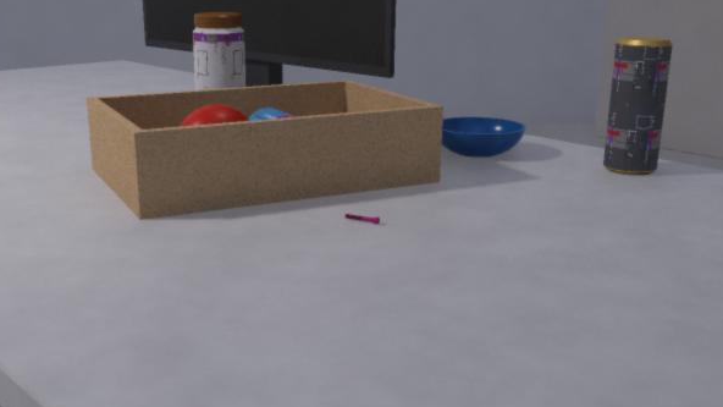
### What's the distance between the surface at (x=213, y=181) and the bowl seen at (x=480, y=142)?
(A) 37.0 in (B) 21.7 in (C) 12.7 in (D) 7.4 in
C

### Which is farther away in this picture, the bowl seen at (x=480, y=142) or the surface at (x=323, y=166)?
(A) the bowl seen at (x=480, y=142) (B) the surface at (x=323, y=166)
A

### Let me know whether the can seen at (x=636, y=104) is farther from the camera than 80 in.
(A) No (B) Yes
A

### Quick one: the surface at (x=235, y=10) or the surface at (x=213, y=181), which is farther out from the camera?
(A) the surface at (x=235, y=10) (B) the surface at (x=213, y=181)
A

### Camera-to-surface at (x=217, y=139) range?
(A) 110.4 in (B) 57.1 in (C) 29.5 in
C

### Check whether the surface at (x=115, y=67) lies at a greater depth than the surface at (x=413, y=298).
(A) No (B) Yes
B

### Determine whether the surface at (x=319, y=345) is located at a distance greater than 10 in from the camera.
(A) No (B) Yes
B

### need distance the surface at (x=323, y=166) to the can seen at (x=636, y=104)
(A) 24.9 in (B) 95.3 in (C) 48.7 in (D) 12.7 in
D

